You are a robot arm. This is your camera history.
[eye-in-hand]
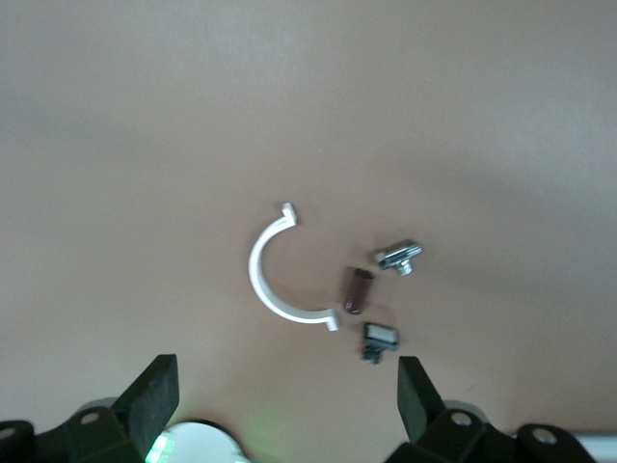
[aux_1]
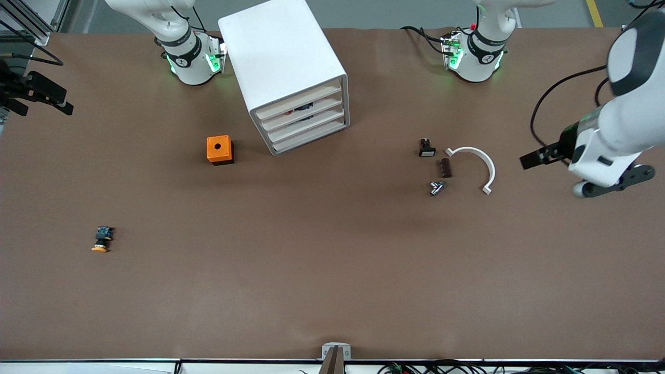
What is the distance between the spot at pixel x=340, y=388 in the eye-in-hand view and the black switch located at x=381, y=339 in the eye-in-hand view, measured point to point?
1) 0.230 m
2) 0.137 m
2) 0.137 m
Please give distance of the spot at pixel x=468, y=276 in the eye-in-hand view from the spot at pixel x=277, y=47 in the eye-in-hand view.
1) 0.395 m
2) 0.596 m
1) 0.395 m
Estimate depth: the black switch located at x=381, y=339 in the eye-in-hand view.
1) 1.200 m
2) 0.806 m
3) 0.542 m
3) 0.542 m
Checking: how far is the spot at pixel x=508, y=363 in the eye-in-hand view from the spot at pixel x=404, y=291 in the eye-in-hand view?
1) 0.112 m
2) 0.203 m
2) 0.203 m
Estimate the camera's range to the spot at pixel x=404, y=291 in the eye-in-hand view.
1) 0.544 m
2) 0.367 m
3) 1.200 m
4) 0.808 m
1) 0.544 m
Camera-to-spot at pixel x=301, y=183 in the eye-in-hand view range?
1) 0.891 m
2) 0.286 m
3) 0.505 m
3) 0.505 m
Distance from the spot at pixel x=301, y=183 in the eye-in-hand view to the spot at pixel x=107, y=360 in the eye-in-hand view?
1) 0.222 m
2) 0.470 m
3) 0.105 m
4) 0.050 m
2) 0.470 m
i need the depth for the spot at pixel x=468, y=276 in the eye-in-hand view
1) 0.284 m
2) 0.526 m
2) 0.526 m
